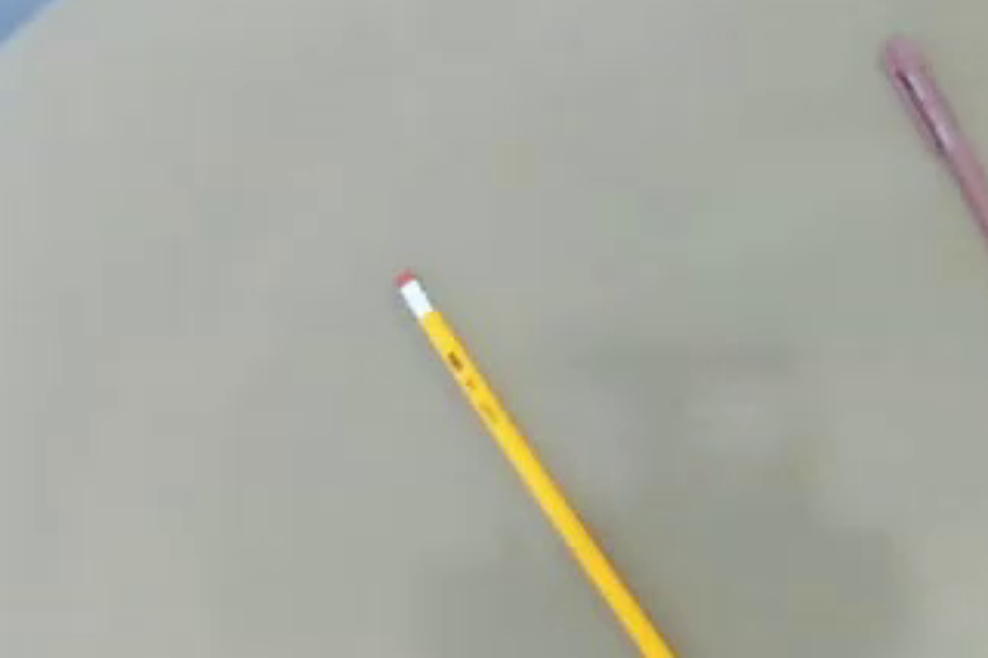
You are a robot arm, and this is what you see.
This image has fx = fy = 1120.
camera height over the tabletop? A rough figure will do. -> 393mm
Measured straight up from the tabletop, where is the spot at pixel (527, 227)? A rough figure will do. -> 0mm
